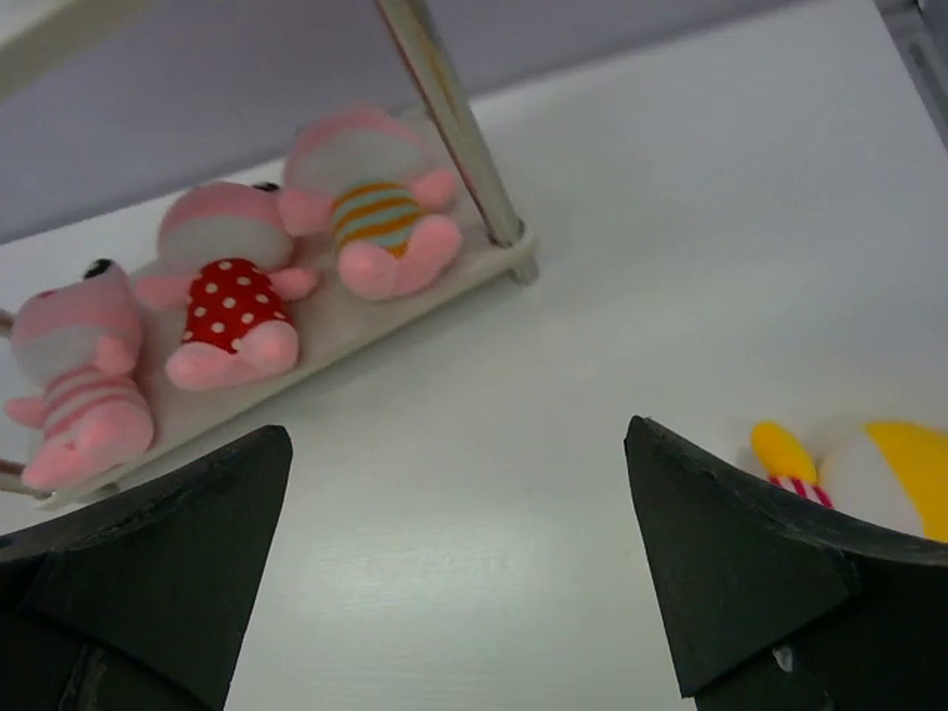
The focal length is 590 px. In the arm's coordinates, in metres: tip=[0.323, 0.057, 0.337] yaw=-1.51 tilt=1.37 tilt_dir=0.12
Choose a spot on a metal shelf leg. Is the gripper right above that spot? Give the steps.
Metal shelf leg: pixel (439, 97)
Going straight down, the gripper lands at: (608, 580)
Gap right in the picture: about -0.035 m
Gap up in the picture: about 0.224 m
Picture right, in the arm's axes = (cos(yaw), sin(yaw)) = (cos(-1.51), sin(-1.51)) = (0.061, -0.998)
Picture up, in the arm's axes = (-sin(yaw), cos(yaw)) = (0.998, 0.061)
Move = gap right * picture right + gap up * picture up = -0.035 * (0.061, -0.998) + 0.224 * (0.998, 0.061) = (0.221, 0.049) m
New position = tip + move = (0.323, 0.057) + (0.221, 0.049) = (0.544, 0.106) m
Distance to move = sqrt(0.221^2 + 0.049^2) = 0.226 m
Lined up (within 0.02 m)? 0.226 >= 0.02, so no
